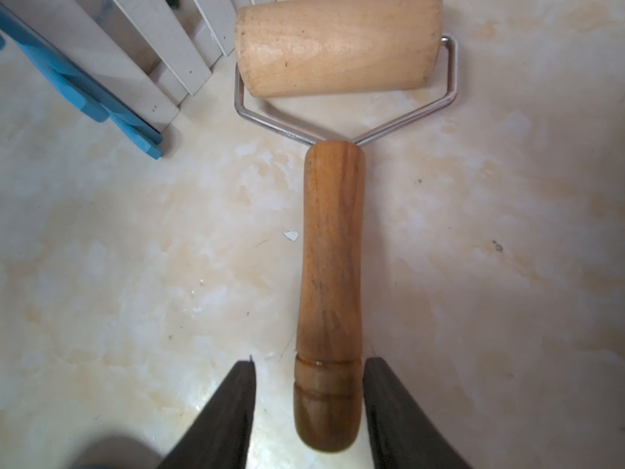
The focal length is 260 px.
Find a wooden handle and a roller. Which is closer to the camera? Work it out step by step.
Wooden handle: at (328, 372), depth ≈ 9.9 cm
Roller: at (309, 46), depth ≈ 12.9 cm
Compare the depths: 9.9 < 12.9
Closer: wooden handle
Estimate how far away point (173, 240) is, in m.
0.155
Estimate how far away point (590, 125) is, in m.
0.129
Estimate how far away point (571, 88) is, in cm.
13.4
